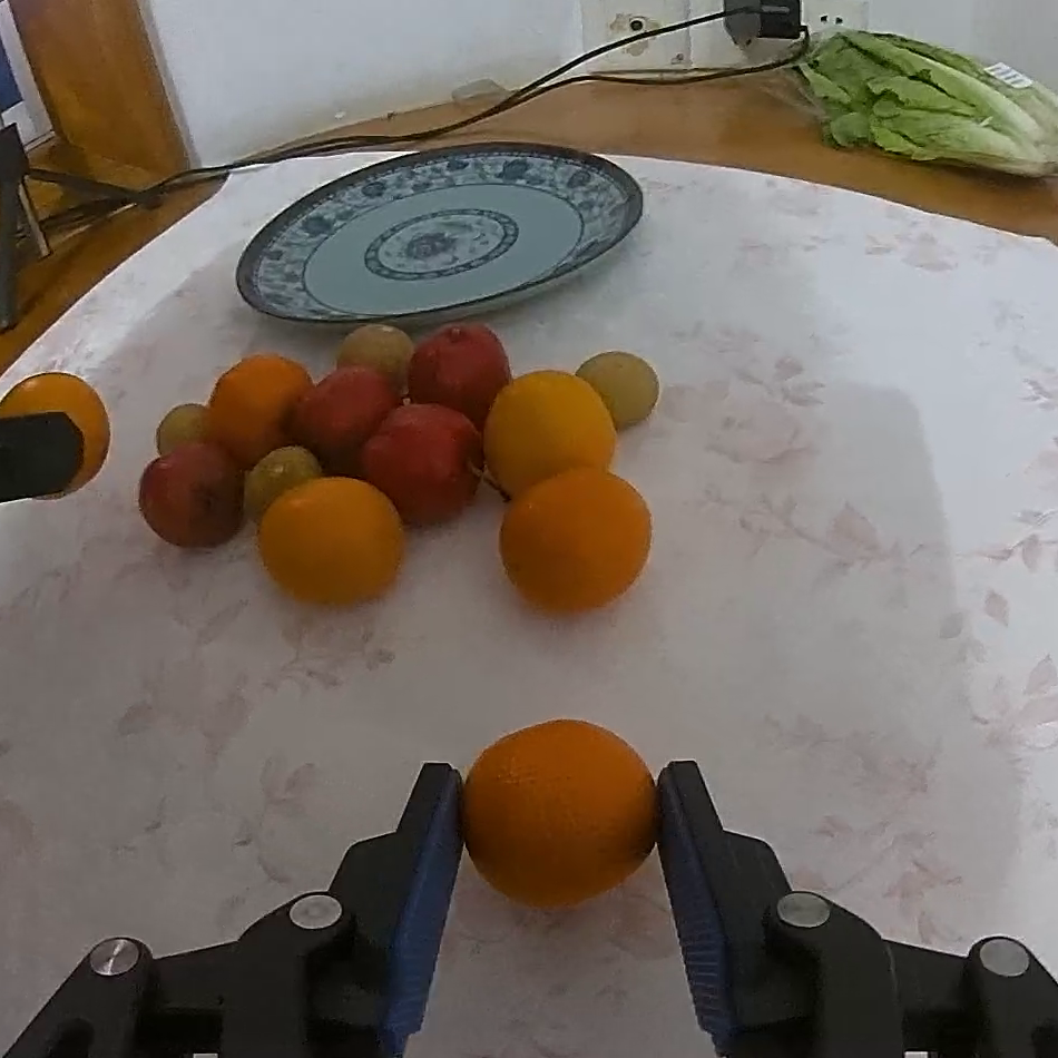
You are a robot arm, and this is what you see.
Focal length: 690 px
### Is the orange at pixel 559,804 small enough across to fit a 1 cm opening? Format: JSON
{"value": false}

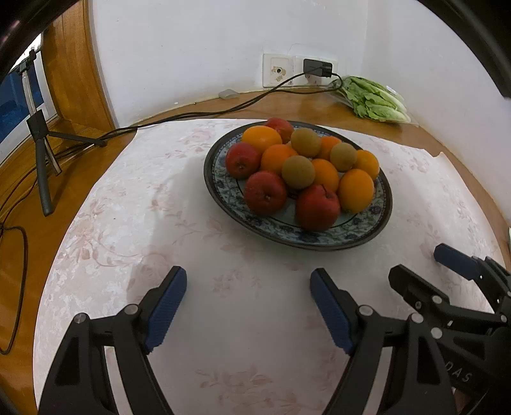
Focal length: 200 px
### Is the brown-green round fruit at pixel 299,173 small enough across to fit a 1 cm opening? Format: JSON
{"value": false}

